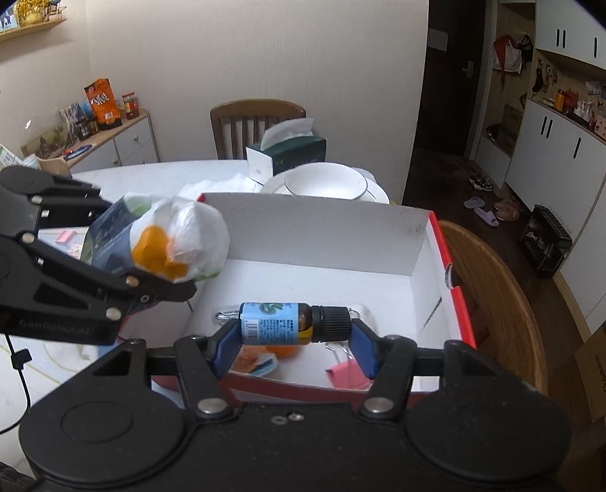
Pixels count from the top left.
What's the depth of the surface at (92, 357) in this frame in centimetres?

26.8cm.

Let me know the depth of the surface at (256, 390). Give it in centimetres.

17.8cm.

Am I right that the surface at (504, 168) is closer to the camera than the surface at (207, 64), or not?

No.

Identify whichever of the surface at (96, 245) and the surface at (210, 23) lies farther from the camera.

The surface at (210, 23).

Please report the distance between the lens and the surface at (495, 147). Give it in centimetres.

197.4cm.

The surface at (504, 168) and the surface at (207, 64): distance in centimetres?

239.1cm.

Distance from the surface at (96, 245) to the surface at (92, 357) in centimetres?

22.1cm.

